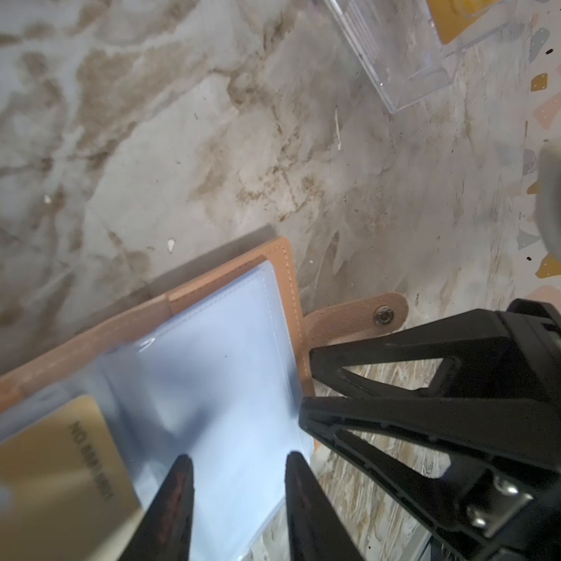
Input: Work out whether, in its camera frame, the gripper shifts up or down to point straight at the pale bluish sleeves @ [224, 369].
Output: Shift up.
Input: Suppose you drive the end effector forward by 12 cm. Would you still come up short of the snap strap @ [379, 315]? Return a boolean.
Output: false
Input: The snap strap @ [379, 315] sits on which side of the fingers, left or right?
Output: That's right.
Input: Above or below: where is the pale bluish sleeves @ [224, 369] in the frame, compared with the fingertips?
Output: In the frame, the pale bluish sleeves @ [224, 369] is above the fingertips.
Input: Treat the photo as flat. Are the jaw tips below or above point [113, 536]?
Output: The jaw tips appear above point [113, 536] in the photo.
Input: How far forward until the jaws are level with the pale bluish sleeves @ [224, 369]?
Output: 2.6 cm along the approach axis.
